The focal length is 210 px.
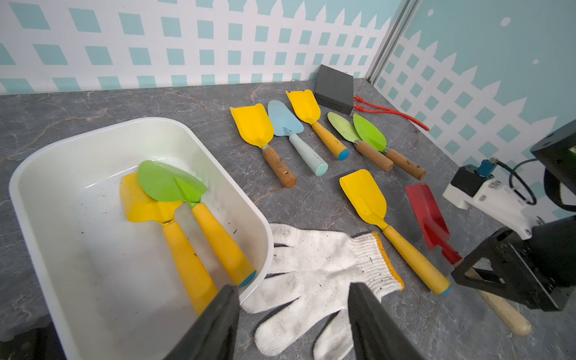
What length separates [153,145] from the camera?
299mm

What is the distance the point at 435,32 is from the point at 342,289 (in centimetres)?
67.2

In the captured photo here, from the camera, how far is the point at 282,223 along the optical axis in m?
0.31

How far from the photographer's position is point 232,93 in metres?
0.47

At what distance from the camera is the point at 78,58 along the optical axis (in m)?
0.36

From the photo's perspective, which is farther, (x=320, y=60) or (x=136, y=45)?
(x=320, y=60)

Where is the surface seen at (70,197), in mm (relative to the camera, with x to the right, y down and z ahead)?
(-251, 19, 250)

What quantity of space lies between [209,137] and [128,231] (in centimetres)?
18.1

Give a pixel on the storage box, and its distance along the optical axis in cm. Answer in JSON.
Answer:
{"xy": [81, 146], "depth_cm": 24.2}

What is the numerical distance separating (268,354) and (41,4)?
20.57 inches

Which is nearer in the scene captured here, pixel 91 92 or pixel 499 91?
pixel 91 92

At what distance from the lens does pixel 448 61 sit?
550 mm

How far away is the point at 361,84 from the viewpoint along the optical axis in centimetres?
66.1

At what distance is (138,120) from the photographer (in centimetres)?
27.0

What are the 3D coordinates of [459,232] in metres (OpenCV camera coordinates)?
(0.310, 0.088, 0.380)

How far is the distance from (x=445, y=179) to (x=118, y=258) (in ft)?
1.92

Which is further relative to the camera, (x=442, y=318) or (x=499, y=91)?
(x=499, y=91)

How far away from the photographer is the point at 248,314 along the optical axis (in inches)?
9.16
